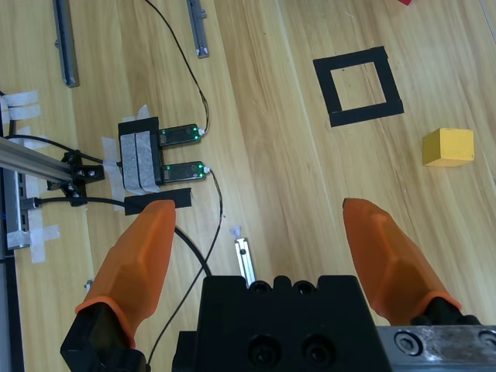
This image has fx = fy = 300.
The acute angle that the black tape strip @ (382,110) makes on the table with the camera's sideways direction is 12°.
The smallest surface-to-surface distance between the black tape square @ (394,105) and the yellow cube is 4.5 centimetres.
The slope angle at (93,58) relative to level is 0°.
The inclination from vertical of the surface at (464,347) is 44°.
